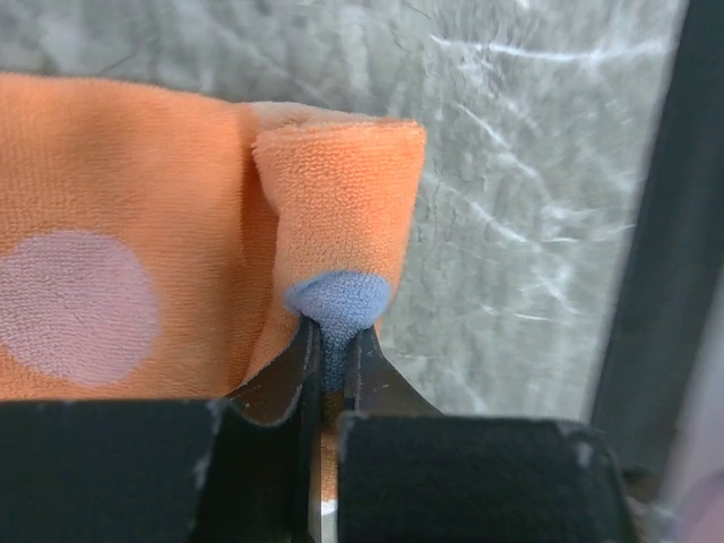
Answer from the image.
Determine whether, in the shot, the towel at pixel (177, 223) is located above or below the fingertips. above
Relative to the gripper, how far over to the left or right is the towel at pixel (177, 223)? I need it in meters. left by 0.047 meters
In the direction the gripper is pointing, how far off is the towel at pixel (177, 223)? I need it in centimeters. around 1.0 centimeters
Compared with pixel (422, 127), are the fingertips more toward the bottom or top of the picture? bottom
